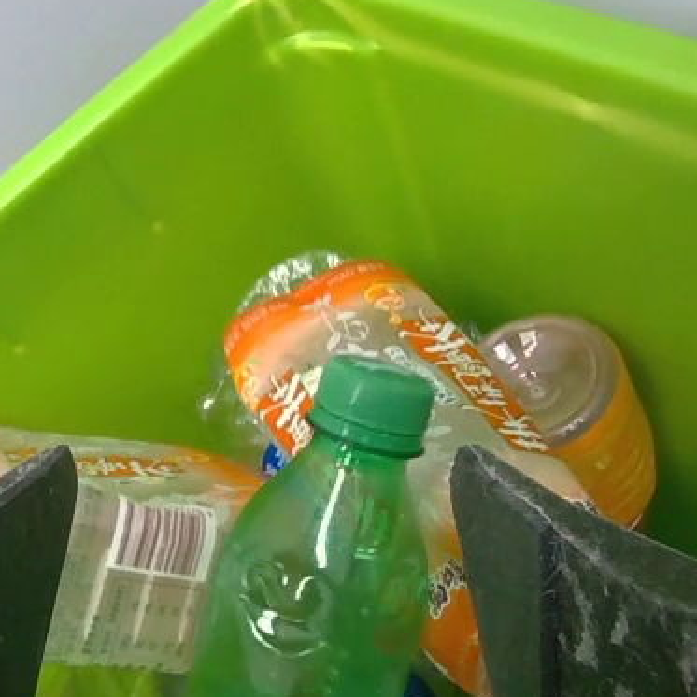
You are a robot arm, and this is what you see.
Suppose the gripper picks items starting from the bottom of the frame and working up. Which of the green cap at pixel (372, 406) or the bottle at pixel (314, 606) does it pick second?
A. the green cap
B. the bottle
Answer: A
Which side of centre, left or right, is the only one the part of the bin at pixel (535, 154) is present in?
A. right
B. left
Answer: A
